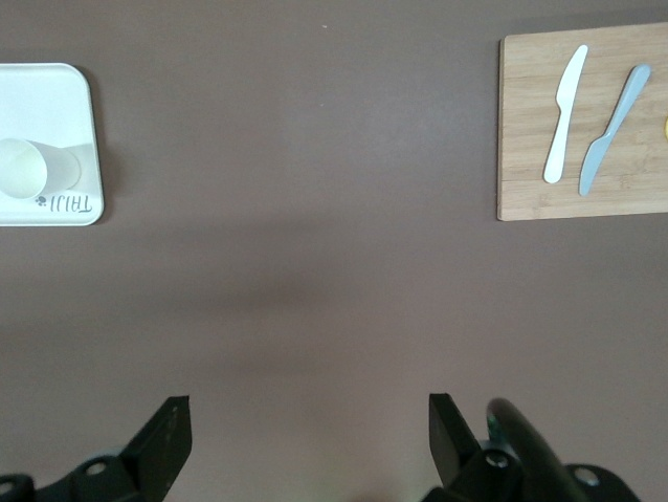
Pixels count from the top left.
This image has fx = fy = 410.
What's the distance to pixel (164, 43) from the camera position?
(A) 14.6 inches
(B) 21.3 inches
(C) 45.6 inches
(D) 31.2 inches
B

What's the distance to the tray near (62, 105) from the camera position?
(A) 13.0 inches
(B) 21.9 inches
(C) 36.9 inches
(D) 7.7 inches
B

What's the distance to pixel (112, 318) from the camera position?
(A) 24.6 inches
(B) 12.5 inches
A

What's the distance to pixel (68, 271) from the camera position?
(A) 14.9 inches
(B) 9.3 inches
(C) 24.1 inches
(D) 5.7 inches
C

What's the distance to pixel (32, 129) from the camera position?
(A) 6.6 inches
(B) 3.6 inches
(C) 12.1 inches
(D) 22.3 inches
D

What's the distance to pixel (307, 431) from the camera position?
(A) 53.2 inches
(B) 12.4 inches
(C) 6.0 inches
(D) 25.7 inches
D

